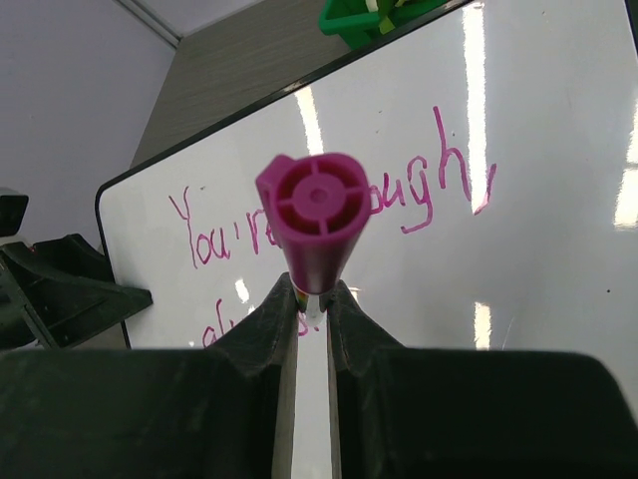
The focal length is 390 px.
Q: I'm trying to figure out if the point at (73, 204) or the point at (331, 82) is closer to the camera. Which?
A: the point at (331, 82)
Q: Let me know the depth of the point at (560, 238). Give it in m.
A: 0.172 m
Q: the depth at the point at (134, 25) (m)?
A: 0.793 m
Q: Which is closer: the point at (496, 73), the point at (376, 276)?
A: the point at (496, 73)
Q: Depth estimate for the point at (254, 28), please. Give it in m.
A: 0.644 m
